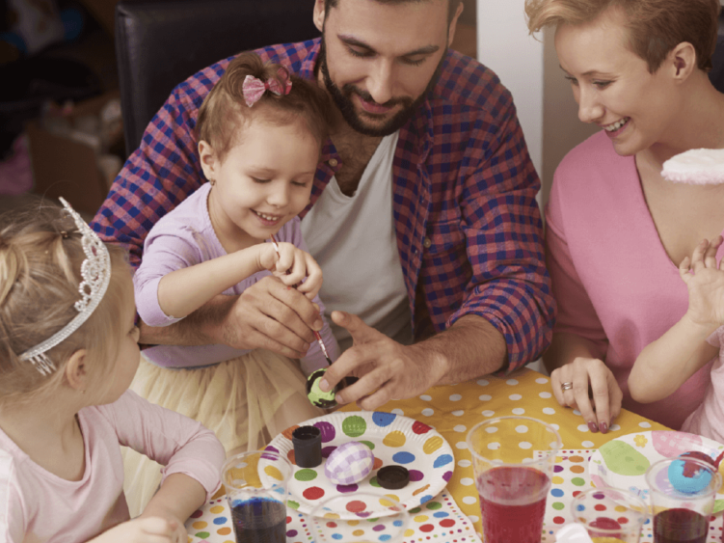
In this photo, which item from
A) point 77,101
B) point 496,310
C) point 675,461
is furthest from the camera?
point 77,101

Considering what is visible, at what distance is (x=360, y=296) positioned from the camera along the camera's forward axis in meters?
1.99

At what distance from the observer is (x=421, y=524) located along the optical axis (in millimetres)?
1231

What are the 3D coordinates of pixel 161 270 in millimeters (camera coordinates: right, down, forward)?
(-341, -2, 1648)

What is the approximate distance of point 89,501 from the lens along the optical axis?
1.32 m

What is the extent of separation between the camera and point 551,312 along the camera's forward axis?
5.81 feet

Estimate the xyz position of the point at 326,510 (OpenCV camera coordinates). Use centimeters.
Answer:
(-4, 28, 112)

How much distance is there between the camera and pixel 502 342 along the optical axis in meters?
1.59

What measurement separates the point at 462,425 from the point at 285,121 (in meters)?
0.61

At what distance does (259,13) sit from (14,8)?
328cm

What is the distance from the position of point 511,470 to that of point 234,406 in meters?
0.79

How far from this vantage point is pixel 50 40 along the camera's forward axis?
500 centimetres

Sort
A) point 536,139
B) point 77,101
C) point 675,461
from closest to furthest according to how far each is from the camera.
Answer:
point 675,461, point 536,139, point 77,101

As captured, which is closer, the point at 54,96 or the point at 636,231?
the point at 636,231

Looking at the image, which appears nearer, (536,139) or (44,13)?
(536,139)

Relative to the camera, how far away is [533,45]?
2.13 metres

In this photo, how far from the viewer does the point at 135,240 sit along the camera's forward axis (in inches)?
73.4

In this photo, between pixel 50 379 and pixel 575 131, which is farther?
pixel 575 131

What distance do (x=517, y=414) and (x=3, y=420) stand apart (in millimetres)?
737

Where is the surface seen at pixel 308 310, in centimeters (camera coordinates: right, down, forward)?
(-9, 6, 152)

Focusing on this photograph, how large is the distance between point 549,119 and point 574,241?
0.49 m

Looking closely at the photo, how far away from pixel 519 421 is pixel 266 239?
69 centimetres

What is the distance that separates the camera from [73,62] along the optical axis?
440 cm
